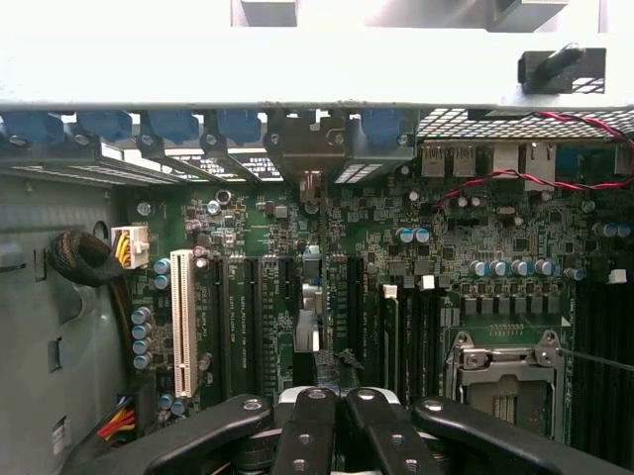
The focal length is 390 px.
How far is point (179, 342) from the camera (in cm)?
22.5
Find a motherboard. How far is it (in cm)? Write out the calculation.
Location: (432, 292)
Edge pixels: (132, 275), (577, 296)
Apparent size = √((577 − 132)² + (296 − 275)²) = 445 px
Actual size ≈ 27.5 cm
Depth = focal length × actual size / apparent size = 390 × 27.5 / 445 = 24.1 cm
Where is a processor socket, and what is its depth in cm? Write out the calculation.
Location: (513, 383)
Edge pixels: (445, 385), (564, 385)
Apparent size = 564 − 445 = 119 px
Actual size ≈ 7.7 cm
Depth = focal length × actual size / apparent size = 390 × 7.7 / 119 = 25.2 cm
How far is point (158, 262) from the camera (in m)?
0.228
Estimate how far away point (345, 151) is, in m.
0.123
